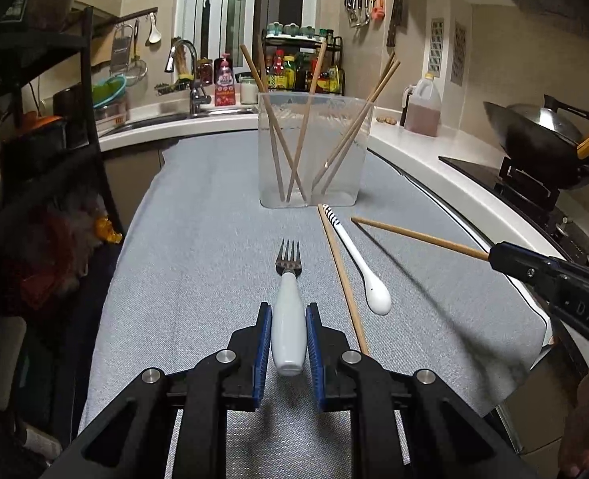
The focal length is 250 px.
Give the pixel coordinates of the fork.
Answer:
(287,308)

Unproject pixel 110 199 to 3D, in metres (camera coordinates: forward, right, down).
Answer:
(0.677, -0.647, -0.147)

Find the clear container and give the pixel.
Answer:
(313, 152)

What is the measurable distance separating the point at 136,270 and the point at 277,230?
168mm

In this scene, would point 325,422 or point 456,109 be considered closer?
point 325,422

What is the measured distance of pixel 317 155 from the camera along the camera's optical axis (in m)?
0.300

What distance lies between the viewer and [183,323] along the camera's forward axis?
174 millimetres

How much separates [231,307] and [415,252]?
216 millimetres

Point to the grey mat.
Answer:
(193,268)

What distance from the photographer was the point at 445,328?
18.1 cm

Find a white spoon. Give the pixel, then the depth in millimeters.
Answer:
(359, 264), 235 millimeters

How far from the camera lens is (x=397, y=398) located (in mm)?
60

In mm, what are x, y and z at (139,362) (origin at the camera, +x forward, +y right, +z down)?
(138, -115, 91)

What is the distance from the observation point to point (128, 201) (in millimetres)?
726

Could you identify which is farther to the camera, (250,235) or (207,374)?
(250,235)

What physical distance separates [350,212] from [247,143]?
1.259ft

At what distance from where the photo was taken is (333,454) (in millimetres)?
103

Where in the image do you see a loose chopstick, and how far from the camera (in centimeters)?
(341,276), 22.9 centimeters

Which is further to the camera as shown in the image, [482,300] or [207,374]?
[482,300]

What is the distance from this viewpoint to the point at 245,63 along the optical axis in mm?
1079

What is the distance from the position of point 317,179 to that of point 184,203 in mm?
193

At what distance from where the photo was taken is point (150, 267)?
0.221 metres
